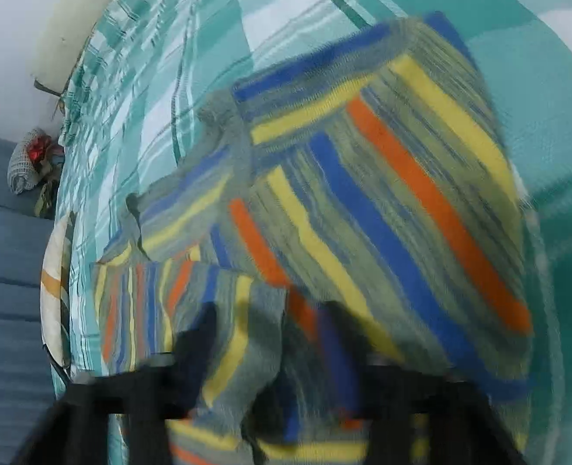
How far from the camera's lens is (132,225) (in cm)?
22.1

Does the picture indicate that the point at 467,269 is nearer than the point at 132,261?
Yes

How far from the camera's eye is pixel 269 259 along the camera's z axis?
0.387ft

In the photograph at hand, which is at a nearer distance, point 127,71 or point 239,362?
point 239,362

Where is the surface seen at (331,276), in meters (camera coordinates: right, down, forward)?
(0.017, 0.017, 0.099)

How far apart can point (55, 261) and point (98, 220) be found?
0.304 m

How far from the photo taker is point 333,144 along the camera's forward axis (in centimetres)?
10.5

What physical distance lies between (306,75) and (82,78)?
4.644 ft

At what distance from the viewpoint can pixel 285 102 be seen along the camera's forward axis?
12.2 centimetres

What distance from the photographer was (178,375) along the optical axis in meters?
0.065

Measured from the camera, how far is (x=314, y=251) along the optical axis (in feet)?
0.336

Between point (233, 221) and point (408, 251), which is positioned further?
point (233, 221)

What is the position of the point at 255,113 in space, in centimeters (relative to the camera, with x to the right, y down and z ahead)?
(-1.5, -6.5, 13.4)

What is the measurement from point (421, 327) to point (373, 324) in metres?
0.017

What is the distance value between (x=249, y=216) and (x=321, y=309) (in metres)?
0.058

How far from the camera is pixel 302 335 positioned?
0.102 meters

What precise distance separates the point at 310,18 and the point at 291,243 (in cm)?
15.4

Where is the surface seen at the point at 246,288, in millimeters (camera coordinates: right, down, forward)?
(-18, 26, 121)

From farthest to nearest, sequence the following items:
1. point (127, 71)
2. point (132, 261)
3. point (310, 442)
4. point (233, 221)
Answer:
1. point (127, 71)
2. point (132, 261)
3. point (233, 221)
4. point (310, 442)

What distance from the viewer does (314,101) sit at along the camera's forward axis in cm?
11.4

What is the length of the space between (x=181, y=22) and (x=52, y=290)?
630mm

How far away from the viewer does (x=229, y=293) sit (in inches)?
4.99

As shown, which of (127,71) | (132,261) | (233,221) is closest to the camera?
(233,221)
